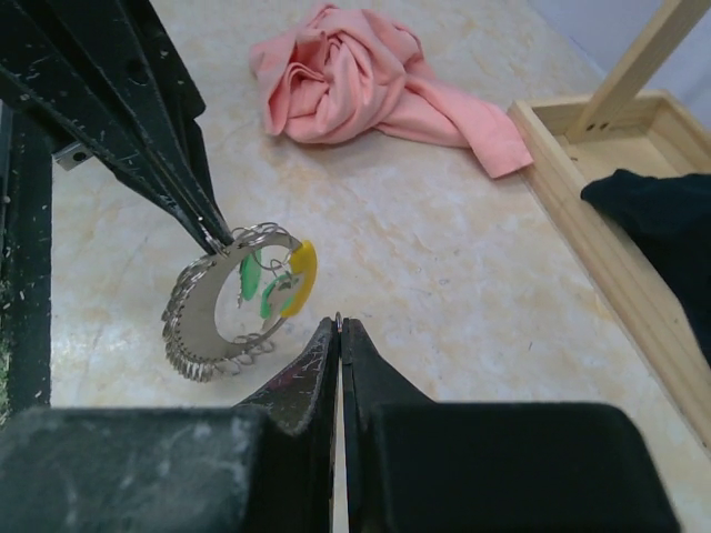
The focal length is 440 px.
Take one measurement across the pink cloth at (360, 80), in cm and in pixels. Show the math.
True span ~ 27.3 cm
Endpoints: (249, 60), (492, 105)
Apparent span = sqrt((492 - 249)**2 + (105 - 60)**2) = 247 px
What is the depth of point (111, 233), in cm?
35.8
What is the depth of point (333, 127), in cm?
41.1
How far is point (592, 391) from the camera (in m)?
0.358
